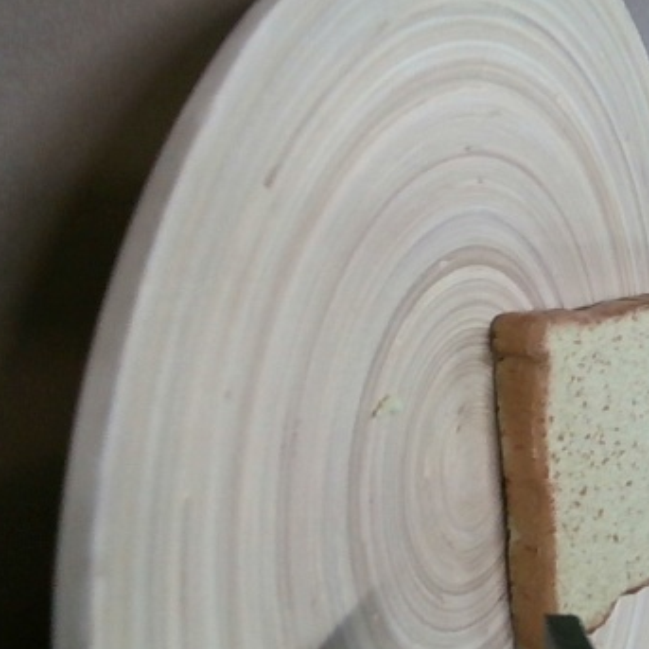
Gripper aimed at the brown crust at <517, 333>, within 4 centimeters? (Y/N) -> N
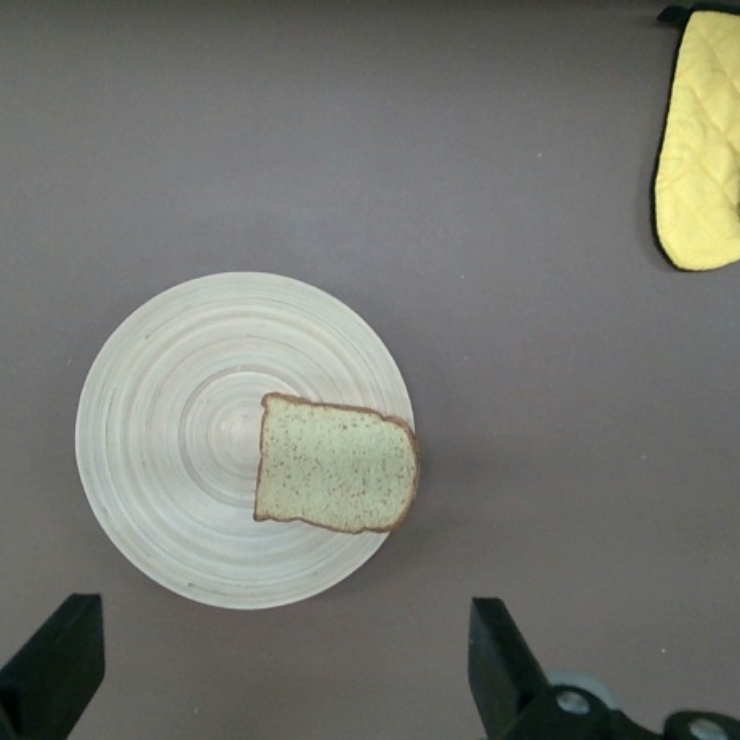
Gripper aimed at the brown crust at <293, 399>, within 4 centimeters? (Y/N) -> Y
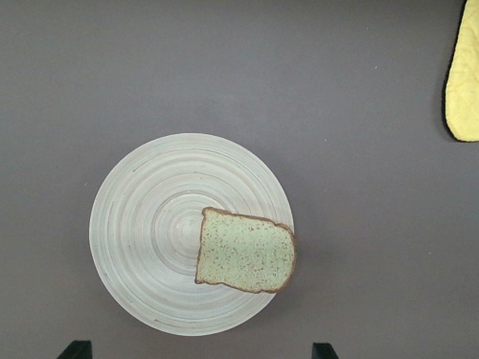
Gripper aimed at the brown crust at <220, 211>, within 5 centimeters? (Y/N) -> Y
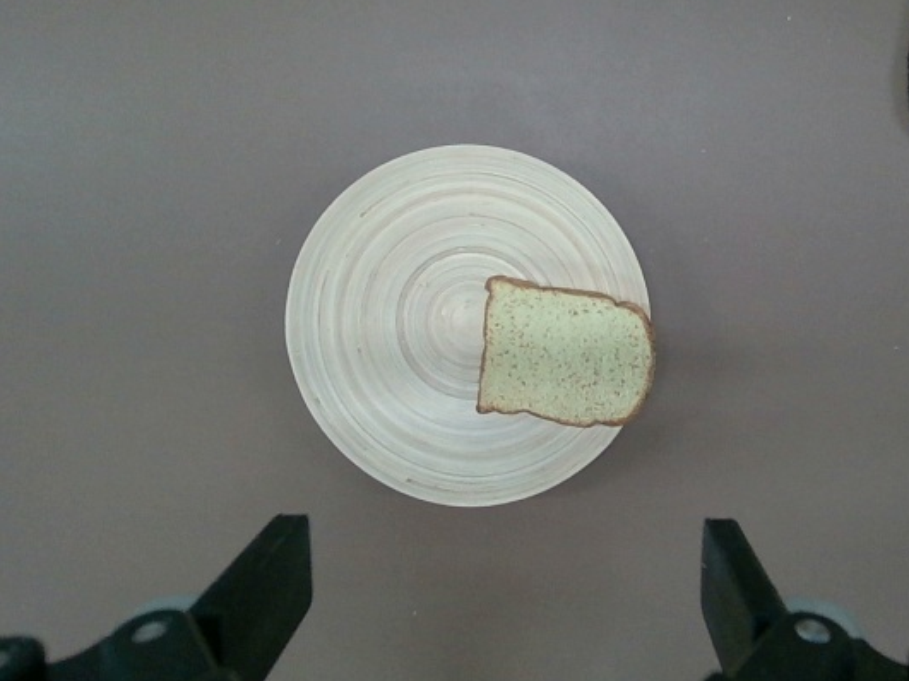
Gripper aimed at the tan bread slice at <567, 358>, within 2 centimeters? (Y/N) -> N
